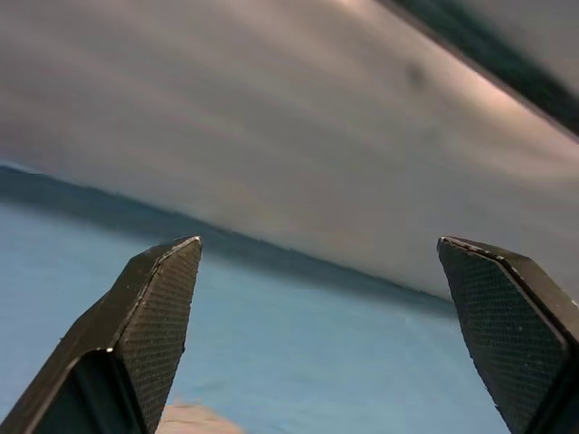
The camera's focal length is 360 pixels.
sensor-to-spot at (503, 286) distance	7 cm
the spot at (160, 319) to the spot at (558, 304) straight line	8 cm
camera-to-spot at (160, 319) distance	8 cm
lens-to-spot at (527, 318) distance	7 cm
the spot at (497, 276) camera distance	8 cm
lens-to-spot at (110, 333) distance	6 cm
